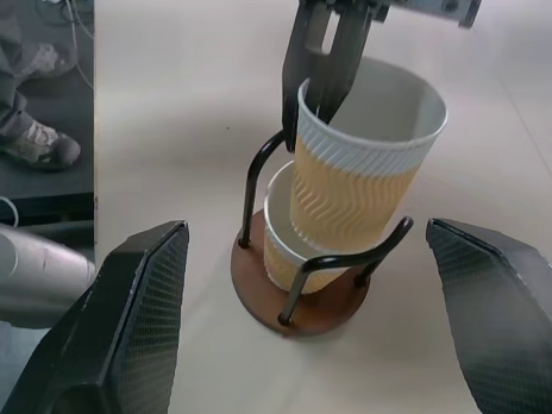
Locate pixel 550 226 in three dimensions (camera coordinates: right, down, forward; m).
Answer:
(0.229, 0.016, 0.395)

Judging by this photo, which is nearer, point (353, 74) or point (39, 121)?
point (353, 74)

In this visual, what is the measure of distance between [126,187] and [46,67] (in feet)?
3.801

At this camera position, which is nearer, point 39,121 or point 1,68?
point 1,68

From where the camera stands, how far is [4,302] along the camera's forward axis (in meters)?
0.423

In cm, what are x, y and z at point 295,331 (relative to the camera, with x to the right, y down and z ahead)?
(1.3, 8.6, 32.6)

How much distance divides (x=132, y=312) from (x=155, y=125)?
1.143 feet

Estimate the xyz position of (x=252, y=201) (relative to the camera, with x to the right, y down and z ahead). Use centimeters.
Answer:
(-1.4, -0.3, 28.5)

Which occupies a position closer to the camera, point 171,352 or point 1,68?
point 171,352

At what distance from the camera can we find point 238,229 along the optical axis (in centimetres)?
36.0

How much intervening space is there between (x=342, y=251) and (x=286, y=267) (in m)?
0.045

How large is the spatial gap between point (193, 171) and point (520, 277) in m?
0.326

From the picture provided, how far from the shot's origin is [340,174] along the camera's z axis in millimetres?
212

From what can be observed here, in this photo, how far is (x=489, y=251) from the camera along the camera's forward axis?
0.081 metres

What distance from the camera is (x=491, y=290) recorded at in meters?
0.078

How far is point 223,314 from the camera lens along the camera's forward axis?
33.1 centimetres

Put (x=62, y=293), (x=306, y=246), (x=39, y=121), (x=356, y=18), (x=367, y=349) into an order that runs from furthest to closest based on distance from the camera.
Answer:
(x=39, y=121), (x=62, y=293), (x=367, y=349), (x=306, y=246), (x=356, y=18)

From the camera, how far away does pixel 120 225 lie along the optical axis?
0.350m

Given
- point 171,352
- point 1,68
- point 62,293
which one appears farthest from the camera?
point 1,68

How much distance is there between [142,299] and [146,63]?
0.394 metres

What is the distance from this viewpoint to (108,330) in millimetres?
63

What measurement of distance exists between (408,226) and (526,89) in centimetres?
30.3

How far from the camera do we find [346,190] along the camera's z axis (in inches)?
8.63
